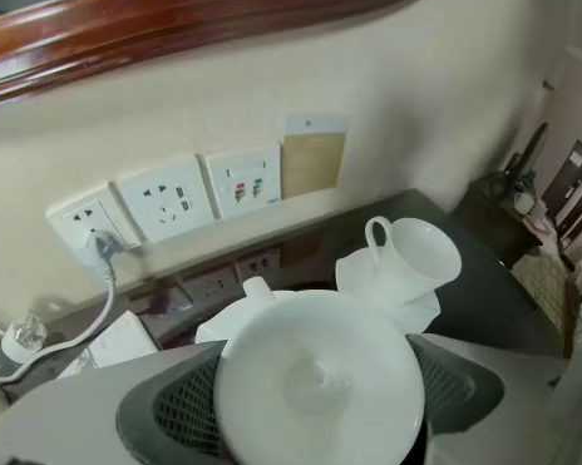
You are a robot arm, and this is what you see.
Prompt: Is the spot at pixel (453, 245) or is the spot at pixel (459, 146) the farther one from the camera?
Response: spot at pixel (459, 146)

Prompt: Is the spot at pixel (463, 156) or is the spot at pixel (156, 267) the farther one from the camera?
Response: spot at pixel (463, 156)

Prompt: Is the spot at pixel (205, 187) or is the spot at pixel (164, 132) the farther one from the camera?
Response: spot at pixel (205, 187)

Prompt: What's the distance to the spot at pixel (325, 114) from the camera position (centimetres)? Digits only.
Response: 22.2

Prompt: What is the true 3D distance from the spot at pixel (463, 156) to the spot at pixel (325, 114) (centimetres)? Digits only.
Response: 63.5

